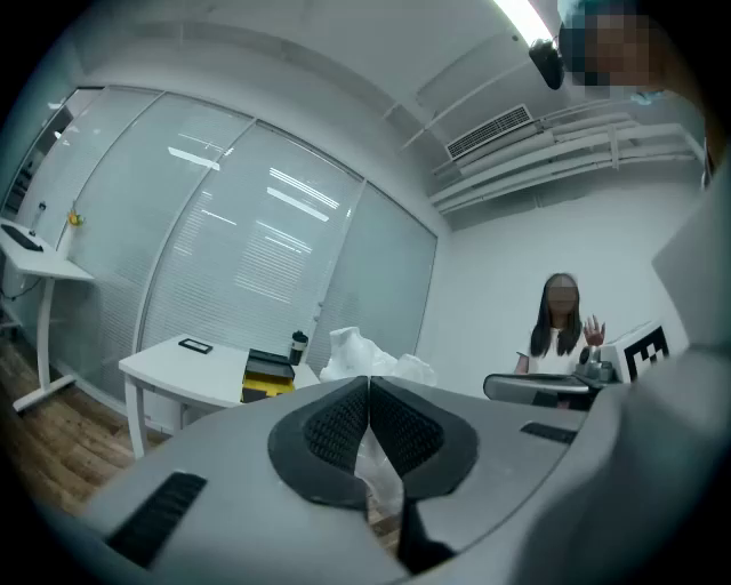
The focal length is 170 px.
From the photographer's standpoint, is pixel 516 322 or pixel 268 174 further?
pixel 516 322

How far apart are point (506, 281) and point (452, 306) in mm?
597

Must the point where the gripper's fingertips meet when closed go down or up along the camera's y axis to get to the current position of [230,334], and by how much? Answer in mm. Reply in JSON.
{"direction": "down", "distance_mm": 192}

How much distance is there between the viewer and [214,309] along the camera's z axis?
79.4 cm

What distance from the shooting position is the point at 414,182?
5.836 ft

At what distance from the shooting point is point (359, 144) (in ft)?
4.605

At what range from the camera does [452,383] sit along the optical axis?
1364 millimetres

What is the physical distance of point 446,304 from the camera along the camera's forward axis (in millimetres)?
1789

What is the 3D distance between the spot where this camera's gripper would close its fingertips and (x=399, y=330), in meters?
1.487

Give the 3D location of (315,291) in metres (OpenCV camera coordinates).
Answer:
(-0.346, -0.001, 1.143)

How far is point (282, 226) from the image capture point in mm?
1030

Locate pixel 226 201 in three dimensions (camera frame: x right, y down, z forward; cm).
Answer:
(-87.4, -56.6, 82.8)

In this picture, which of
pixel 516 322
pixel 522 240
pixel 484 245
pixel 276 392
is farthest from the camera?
pixel 484 245

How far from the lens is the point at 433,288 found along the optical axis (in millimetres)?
1812

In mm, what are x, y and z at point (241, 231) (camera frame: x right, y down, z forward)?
(-766, -373, 889)

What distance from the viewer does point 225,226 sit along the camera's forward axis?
83.3 centimetres

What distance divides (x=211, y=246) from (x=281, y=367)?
808mm

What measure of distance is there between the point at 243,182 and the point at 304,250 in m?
0.635

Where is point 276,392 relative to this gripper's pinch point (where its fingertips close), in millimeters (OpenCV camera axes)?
(-349, 329, 449)

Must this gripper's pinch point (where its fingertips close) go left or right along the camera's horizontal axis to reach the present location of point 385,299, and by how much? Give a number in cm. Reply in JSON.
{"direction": "right", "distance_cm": 15.3}

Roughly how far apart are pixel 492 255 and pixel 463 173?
93.4cm

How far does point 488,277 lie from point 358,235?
4.484 ft

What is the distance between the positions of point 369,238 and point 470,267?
119.6cm

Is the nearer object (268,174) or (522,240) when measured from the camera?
(268,174)

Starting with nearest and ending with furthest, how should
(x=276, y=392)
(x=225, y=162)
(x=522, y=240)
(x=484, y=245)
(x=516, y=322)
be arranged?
(x=276, y=392)
(x=225, y=162)
(x=516, y=322)
(x=522, y=240)
(x=484, y=245)

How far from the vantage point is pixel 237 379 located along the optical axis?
54.7cm
